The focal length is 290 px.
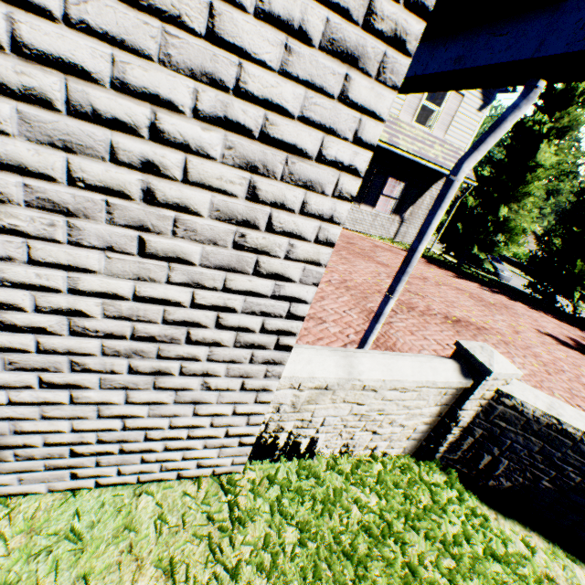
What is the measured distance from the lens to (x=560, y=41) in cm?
159

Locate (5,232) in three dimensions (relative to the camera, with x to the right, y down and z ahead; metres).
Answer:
(-1.07, -0.22, 1.09)

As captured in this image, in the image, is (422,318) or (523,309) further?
(523,309)

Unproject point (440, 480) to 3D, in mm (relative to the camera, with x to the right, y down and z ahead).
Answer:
(1633, 2078, 3236)

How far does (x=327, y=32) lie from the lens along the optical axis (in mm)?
1042

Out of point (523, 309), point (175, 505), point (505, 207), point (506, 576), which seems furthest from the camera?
point (505, 207)

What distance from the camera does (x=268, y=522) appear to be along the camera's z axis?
7.29 ft

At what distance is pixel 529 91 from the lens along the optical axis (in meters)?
1.96

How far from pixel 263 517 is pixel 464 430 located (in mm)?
2249

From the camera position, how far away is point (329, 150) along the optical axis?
49.3 inches

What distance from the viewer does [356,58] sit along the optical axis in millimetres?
1107

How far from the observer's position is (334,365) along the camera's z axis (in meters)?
2.24

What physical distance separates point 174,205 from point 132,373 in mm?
949

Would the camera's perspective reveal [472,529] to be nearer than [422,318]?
Yes

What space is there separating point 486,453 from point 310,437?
6.65 feet

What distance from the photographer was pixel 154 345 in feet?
4.98

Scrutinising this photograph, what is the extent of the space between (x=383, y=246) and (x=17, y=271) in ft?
38.5

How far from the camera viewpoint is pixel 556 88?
14344 millimetres

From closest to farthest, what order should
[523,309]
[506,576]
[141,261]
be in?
[141,261] < [506,576] < [523,309]

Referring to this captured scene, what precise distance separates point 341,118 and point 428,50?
215 centimetres

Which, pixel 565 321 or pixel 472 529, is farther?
pixel 565 321

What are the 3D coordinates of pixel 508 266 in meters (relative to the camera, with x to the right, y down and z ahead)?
(23.23, -2.80, 31.44)

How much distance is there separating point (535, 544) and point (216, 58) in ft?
15.3
